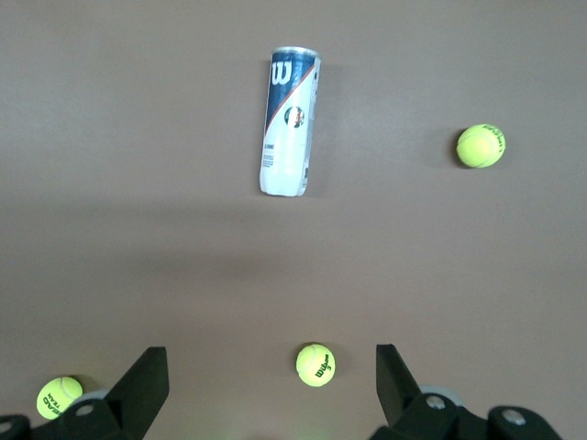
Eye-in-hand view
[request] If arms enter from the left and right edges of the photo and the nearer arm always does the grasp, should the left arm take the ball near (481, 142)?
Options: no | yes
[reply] no
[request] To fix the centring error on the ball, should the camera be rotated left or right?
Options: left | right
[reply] right
